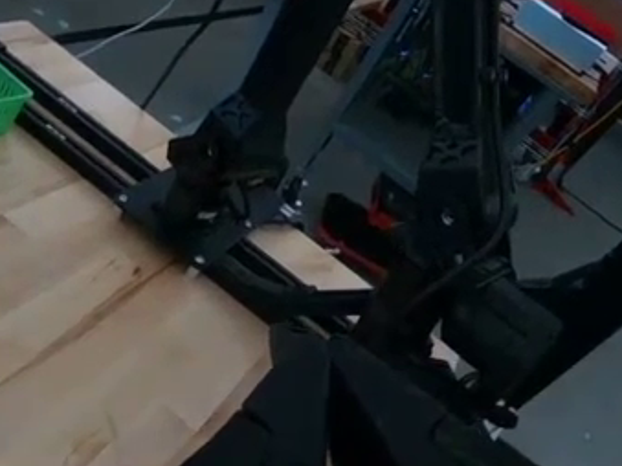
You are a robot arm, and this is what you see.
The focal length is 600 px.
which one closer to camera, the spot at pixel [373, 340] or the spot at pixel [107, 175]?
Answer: the spot at pixel [373, 340]
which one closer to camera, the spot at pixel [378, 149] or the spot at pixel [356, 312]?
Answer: the spot at pixel [356, 312]
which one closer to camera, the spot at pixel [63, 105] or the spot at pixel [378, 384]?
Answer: the spot at pixel [378, 384]
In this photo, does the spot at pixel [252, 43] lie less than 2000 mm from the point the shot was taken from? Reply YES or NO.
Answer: NO
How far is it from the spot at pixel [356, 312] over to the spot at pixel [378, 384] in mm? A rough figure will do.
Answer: 516 mm
